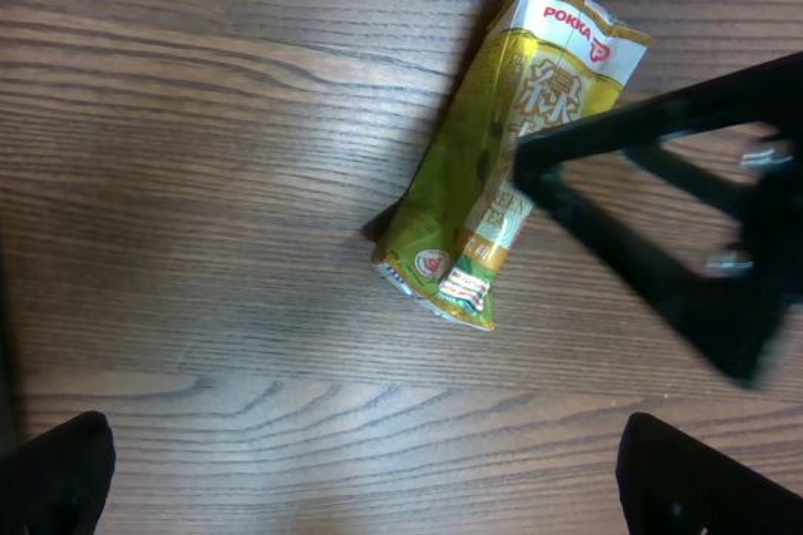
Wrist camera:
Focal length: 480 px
In the wrist camera view, aligning the jaws with the green foil drink pouch at pixel (x=558, y=57) takes a move of 0.073 meters to the right and 0.065 meters up.
Measured along the approach axis, the fingertips are short of the green foil drink pouch at pixel (x=558, y=57) by 0.117 meters.
